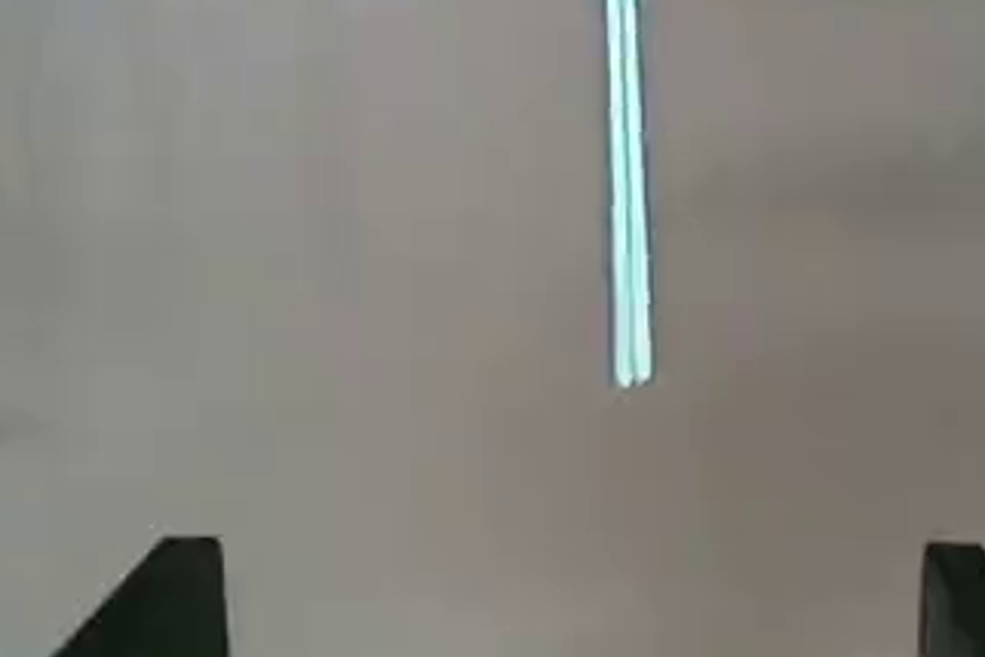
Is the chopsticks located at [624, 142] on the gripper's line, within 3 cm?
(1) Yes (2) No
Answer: (1) Yes
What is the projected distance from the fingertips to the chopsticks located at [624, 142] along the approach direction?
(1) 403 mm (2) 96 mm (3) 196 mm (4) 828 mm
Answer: (1) 403 mm
